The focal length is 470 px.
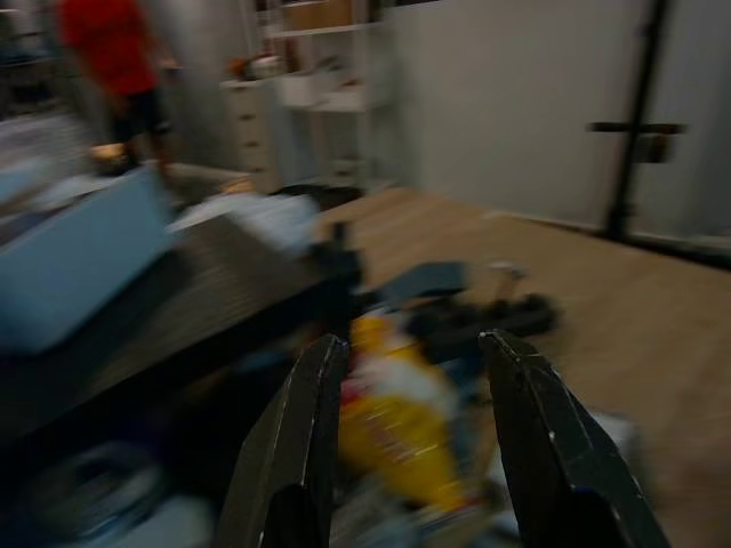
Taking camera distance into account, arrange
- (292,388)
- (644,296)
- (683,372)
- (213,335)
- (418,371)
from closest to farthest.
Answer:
(292,388)
(213,335)
(418,371)
(683,372)
(644,296)

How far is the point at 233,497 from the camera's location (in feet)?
0.223

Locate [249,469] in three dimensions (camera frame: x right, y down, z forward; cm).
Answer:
(-1.8, 3.0, 7.1)

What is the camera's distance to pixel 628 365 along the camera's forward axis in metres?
0.372

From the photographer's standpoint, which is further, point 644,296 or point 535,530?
point 644,296

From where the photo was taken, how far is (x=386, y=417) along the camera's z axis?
0.265 meters

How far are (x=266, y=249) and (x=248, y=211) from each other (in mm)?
124

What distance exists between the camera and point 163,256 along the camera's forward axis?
0.982 feet

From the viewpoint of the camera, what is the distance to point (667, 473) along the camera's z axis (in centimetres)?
28.5

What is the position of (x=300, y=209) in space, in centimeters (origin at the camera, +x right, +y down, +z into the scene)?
(-6.2, -5.7, 42.3)

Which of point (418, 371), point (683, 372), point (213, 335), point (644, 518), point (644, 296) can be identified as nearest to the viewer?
point (644, 518)

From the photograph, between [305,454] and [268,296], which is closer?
[305,454]

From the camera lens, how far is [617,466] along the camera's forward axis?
2.71 inches

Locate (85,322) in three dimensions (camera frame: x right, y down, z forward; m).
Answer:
(-0.145, 0.025, 0.238)

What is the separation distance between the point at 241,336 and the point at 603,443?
0.181 m

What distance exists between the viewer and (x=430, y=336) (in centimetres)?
33.7

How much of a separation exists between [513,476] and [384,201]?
0.701 meters

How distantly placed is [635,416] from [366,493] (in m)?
0.206

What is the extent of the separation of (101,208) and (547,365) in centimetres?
23.3

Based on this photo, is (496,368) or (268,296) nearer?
(496,368)

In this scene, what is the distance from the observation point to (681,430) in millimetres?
312

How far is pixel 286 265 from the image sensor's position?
26.6 cm

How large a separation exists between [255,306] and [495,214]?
20.11 inches
